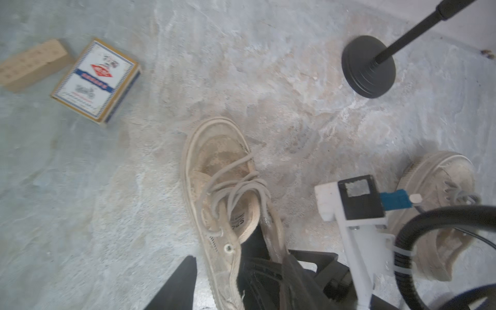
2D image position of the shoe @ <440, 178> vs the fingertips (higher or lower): Higher.
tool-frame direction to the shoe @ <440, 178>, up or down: Down.
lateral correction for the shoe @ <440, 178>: Right 316 millimetres.
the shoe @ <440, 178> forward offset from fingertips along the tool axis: 171 millimetres.
